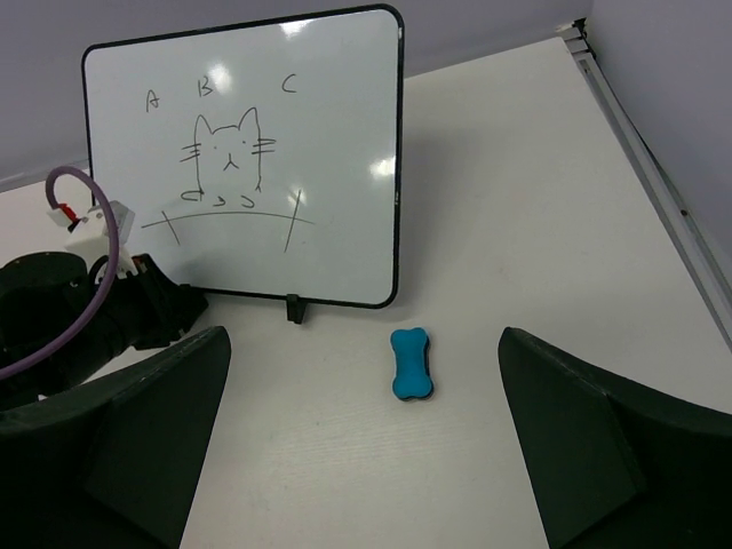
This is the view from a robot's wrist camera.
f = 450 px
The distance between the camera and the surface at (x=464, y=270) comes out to fifty centimetres.
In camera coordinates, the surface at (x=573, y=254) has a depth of forty-eight centimetres.
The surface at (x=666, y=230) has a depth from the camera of forty-seven centimetres.
